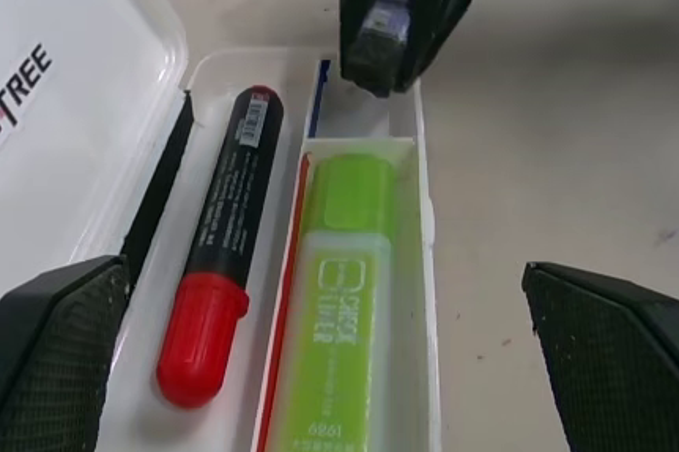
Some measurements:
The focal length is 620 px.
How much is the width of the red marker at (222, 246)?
1.7 cm.
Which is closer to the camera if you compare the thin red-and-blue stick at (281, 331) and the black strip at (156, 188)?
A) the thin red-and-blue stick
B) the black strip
A) the thin red-and-blue stick
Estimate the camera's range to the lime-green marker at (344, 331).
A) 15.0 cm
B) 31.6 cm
A) 15.0 cm
